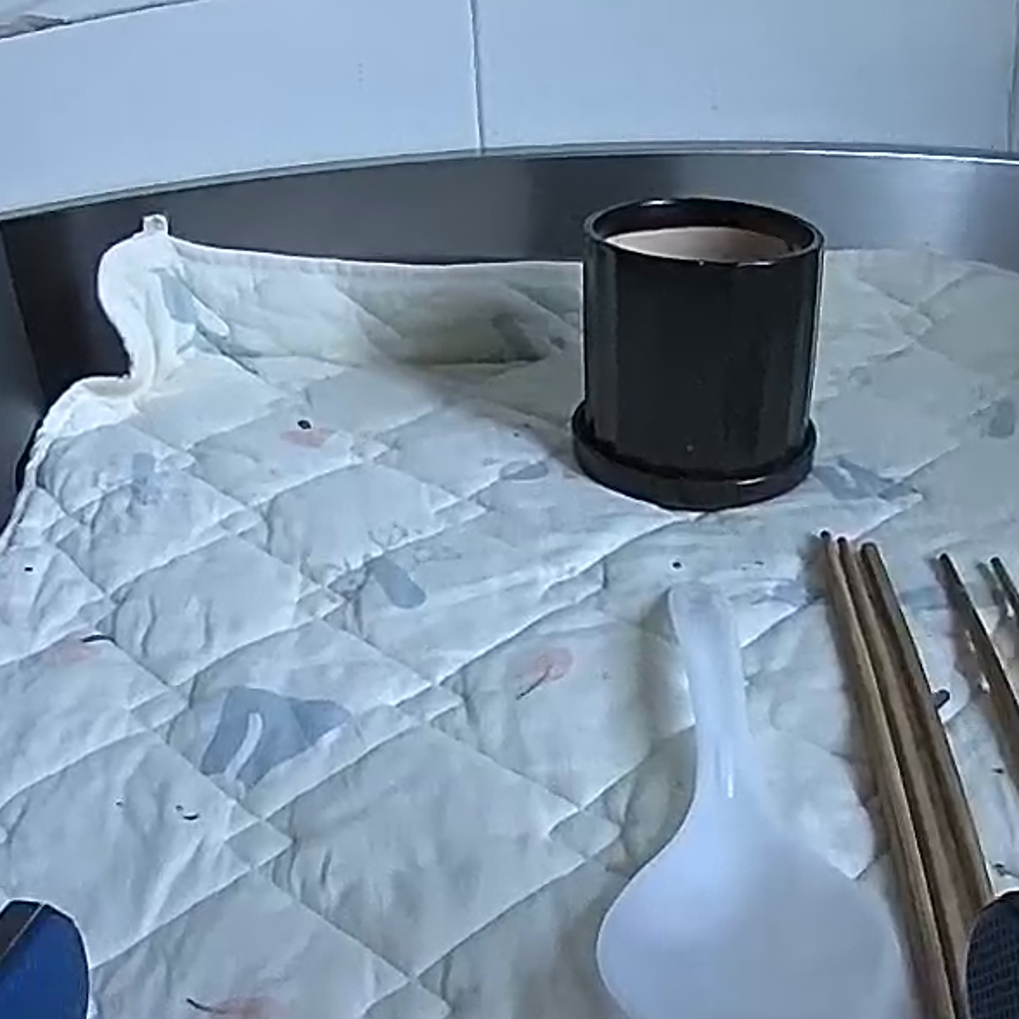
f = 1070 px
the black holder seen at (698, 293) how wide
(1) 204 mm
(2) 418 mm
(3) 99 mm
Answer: 3
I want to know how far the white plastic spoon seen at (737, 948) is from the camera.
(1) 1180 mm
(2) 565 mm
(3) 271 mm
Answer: 3
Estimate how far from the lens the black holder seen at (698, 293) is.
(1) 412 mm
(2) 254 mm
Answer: 1
